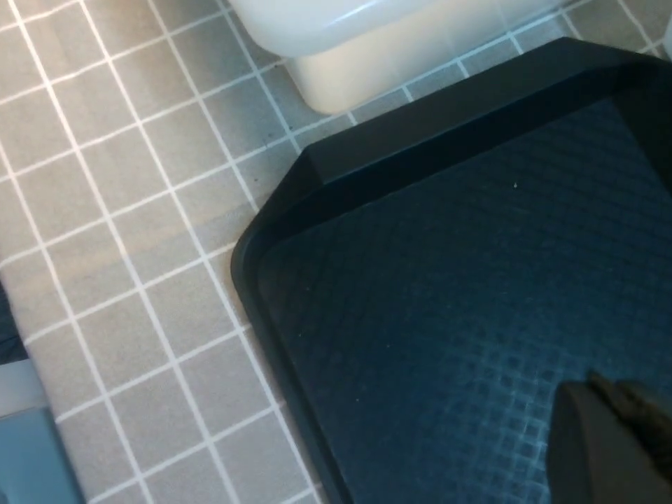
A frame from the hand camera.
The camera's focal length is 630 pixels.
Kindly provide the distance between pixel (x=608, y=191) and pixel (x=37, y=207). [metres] 0.346 metres.
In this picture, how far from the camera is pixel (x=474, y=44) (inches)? 15.9 inches.
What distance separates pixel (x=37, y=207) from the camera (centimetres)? 39.4 centimetres.
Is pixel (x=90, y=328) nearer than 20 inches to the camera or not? Yes.
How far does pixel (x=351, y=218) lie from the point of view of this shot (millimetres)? 383 millimetres.
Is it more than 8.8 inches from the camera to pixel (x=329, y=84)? Yes.
